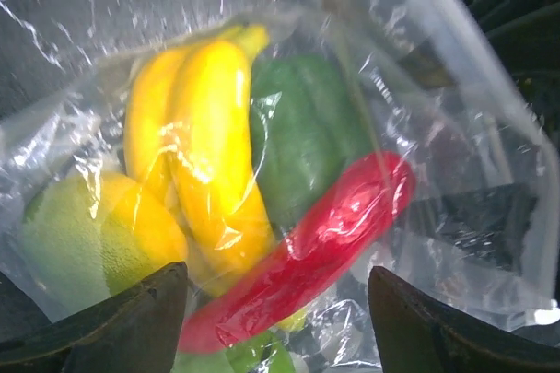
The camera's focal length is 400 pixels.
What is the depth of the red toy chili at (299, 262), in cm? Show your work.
True size ≈ 2.6 cm
Endpoints: (281, 243), (324, 289)
Apparent size = √((324 - 281)² + (289 - 243)²) = 63 px
Depth = focal length · true size / apparent size = 400 · 2.6 / 63 = 16.5 cm
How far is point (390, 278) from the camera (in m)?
0.125
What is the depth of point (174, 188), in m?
0.172
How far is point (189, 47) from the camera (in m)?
0.180
